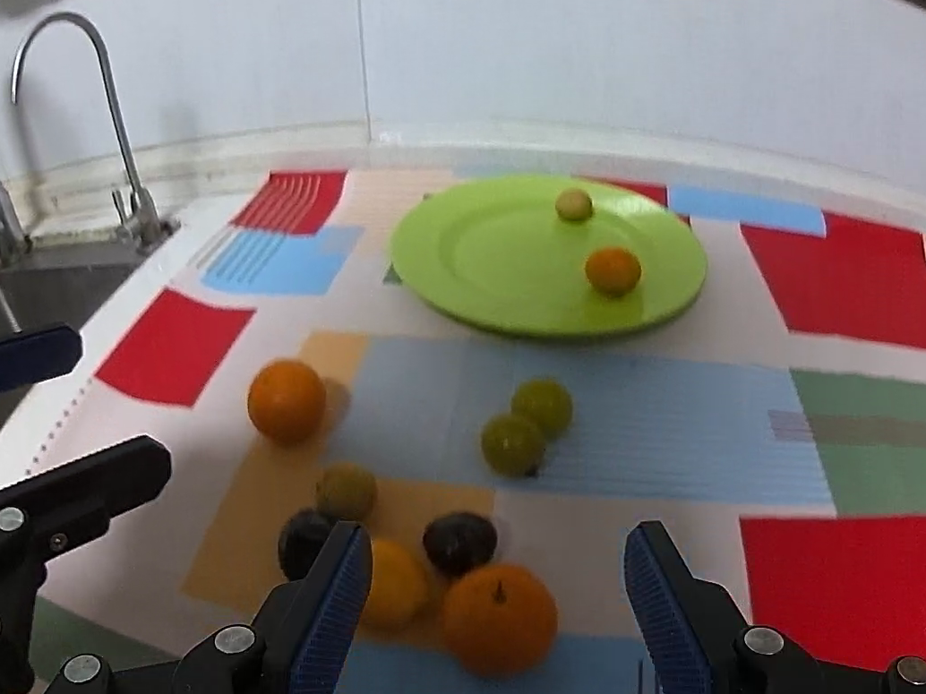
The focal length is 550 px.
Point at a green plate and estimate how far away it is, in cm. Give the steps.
Location: (487, 251)
Edges: (391, 255), (705, 255)
Apparent size = 705 - 391 = 314 px
Real size ≈ 21.6 cm
Distance from the camera = focal length * real size / apparent size = 550 * 21.6 / 314 = 37.8 cm
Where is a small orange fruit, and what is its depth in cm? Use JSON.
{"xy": [288, 392], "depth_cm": 24.6}
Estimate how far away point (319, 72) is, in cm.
43.0
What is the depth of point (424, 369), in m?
0.302
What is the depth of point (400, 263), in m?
0.349
